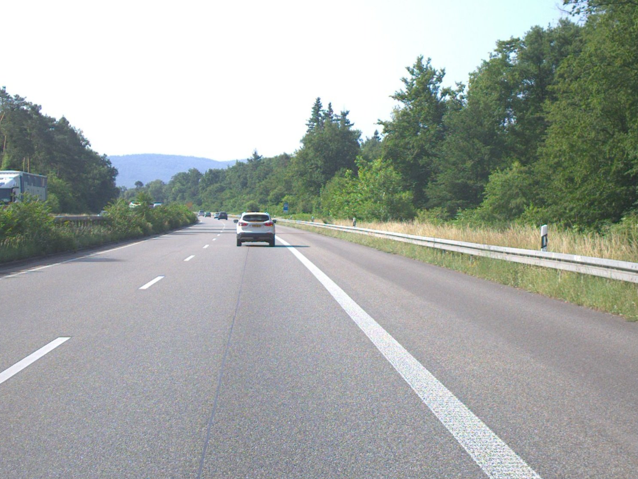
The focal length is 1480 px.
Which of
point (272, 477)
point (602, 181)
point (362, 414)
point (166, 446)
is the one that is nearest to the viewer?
point (272, 477)

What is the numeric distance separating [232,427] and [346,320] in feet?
33.7

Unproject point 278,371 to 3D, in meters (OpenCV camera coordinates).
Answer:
(-0.38, 1.24, 13.94)

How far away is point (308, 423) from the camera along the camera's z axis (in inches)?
419

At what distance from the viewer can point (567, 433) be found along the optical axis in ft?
33.4

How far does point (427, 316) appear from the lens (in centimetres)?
2131

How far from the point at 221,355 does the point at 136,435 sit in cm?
555

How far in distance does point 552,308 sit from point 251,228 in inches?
1739

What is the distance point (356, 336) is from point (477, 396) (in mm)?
5567

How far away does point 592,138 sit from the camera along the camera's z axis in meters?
69.7

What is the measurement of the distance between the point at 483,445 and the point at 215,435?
5.83 ft

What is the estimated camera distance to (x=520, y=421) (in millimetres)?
10638

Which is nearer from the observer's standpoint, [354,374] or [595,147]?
[354,374]

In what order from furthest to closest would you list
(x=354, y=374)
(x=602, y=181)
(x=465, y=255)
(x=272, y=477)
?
1. (x=602, y=181)
2. (x=465, y=255)
3. (x=354, y=374)
4. (x=272, y=477)

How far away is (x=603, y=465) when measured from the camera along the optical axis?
888 centimetres

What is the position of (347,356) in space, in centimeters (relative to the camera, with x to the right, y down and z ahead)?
(29, 121, 1545)

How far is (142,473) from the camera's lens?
332 inches

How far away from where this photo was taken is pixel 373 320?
20.1m

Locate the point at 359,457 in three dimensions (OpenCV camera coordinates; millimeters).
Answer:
(253, 1333, 9127)

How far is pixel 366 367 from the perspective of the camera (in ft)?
47.0

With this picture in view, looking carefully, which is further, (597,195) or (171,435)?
(597,195)

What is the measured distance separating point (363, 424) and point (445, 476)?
202 centimetres

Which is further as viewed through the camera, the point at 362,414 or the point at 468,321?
the point at 468,321
